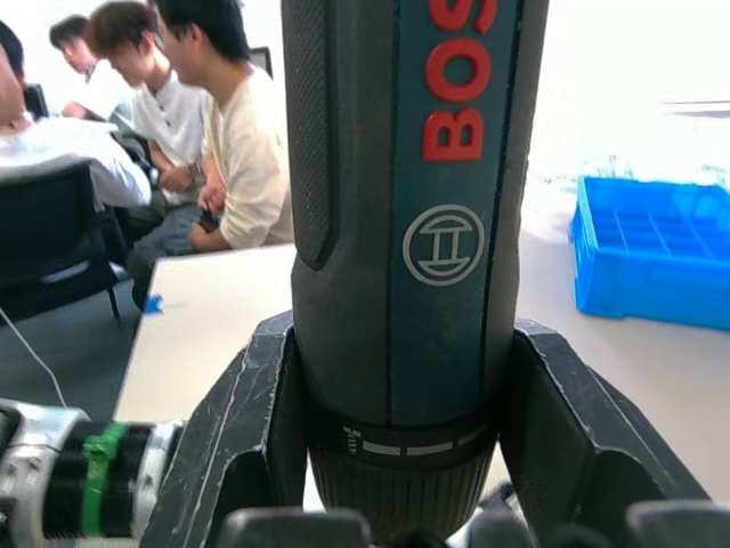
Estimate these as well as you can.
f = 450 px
[request] I'd like to know the distance between pixel 155,289 and pixel 230,155. Answer in inches. Round it. Leave out the unit.
[reply] 21
[request] Could you estimate how much farther pixel 230,155 is from the camera than pixel 155,289 in inches? Round it. Leave out the unit.
[reply] 18
[request] Quick one: depth of pixel 707,224 in inches? Round it. Leave out the unit.
[reply] 23
[request] What is the true 3D distance from pixel 552,391 to pixel 483,250 in inches? Round it. Leave out the unit.
[reply] 1
[request] Given 1 in, is pixel 392,297 nearer the camera than that? Reply YES or NO.
[reply] NO
[request] What's the depth of pixel 410,436 in this frame in inches? Round it. Leave out the unit.
[reply] 3
